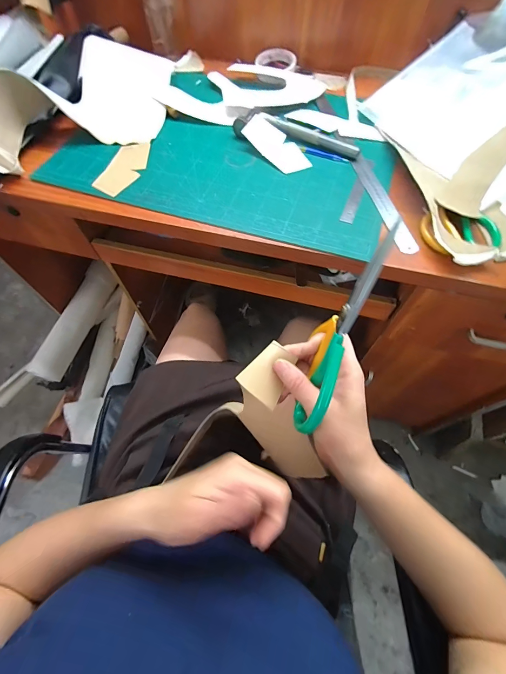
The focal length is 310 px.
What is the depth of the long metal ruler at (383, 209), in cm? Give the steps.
Opposite edges: (356, 159), (412, 254)
True size ≈ 18.0 cm
Apparent size = √((412 - 356)² + (254 - 159)²) = 110 px
Distance = focal length · true size / apparent size = 310 · 18.0 / 110 = 50.7 cm
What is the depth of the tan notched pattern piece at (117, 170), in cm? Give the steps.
Opposite edges: (149, 143), (107, 195)
True size ≈ 12.1 cm
Apparent size = √((149 - 107)² + (195 - 143)²) = 67 px
Distance = focal length · true size / apparent size = 310 · 12.1 / 67 = 56.0 cm
